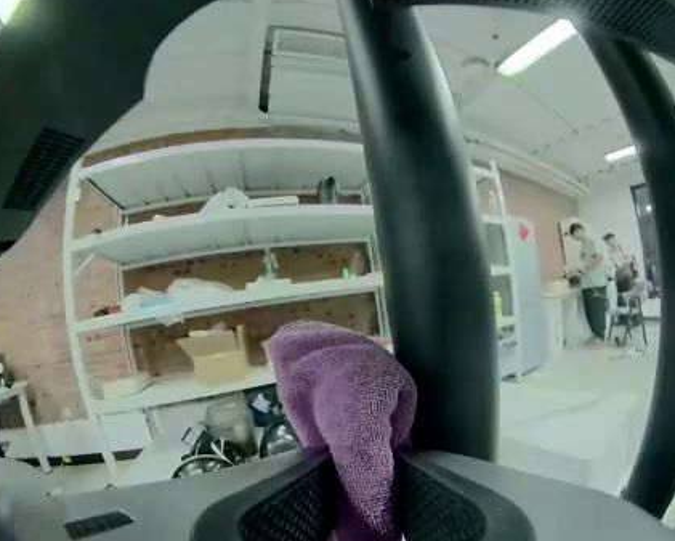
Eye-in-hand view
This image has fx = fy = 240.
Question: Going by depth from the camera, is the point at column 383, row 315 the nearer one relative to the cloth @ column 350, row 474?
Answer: Nope

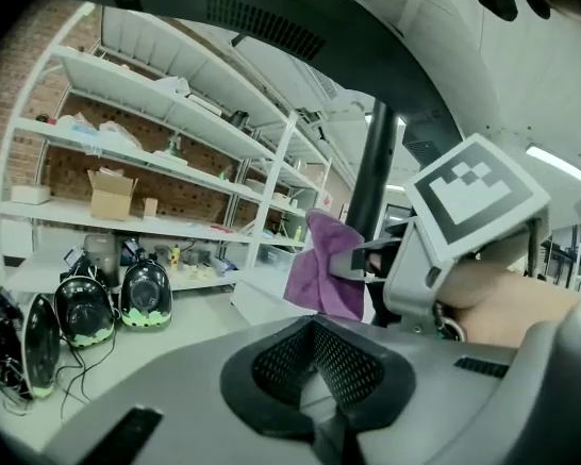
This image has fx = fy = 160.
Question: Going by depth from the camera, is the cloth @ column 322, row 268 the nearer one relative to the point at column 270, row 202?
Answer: Yep

